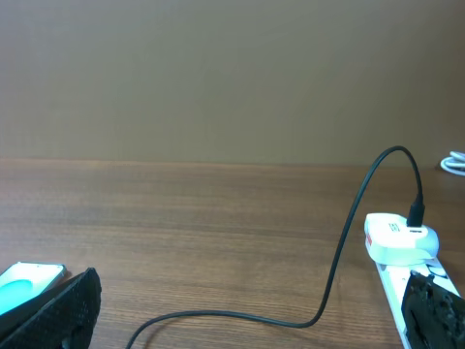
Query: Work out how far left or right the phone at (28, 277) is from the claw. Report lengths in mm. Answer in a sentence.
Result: Measured sideways from the fingers, the position of the phone at (28, 277) is 250 millimeters to the left.
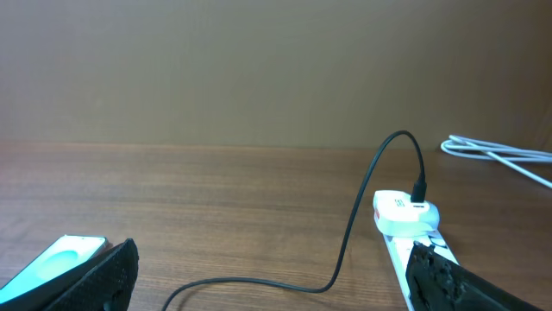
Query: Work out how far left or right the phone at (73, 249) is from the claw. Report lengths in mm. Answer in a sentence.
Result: Measured sideways from the fingers, the position of the phone at (73, 249) is 249 millimeters to the left.
